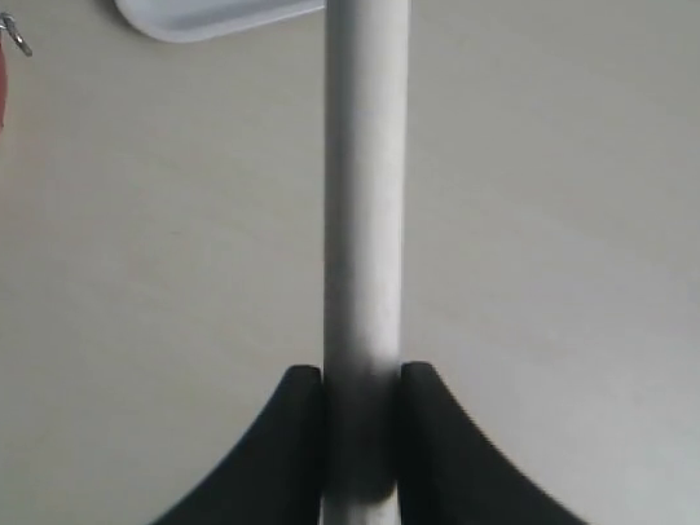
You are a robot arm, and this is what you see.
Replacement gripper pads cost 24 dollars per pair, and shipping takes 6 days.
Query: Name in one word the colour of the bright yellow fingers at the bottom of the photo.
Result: Black
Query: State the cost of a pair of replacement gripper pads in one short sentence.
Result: A pair of replacement gripper pads costs 24 dollars.
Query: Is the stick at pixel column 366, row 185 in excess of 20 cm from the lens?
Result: No
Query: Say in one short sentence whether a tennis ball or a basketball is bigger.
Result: A basketball is bigger than a tennis ball.
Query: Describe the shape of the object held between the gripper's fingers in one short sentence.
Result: It is long, straight and narrow.
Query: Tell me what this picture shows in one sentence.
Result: A gripper with two dark fingers holds a long grey object above a plain pale surface, with part of a white tray-like item at the top and a bit of something red at the left edge.
